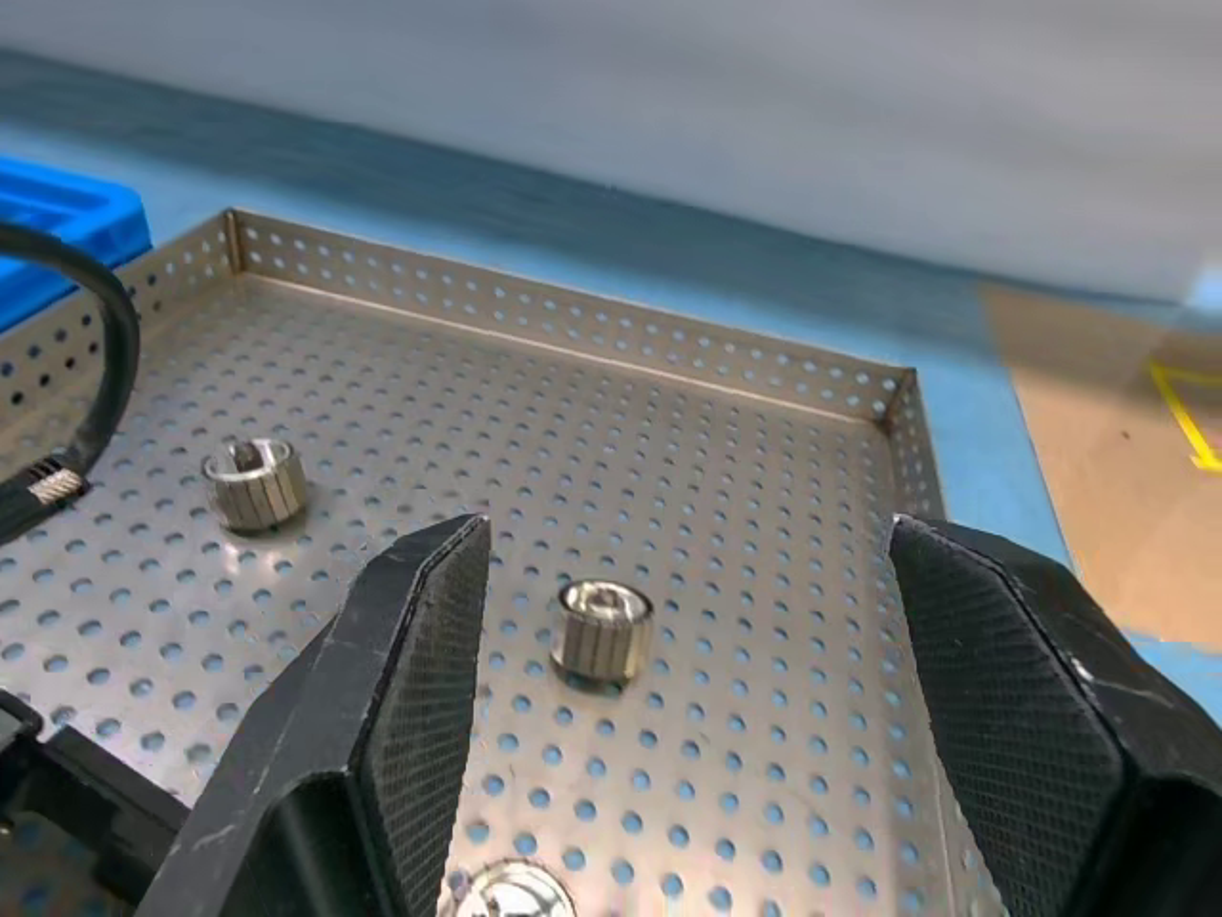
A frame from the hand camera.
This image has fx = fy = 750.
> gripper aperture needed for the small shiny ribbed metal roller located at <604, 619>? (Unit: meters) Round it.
0.03 meters.
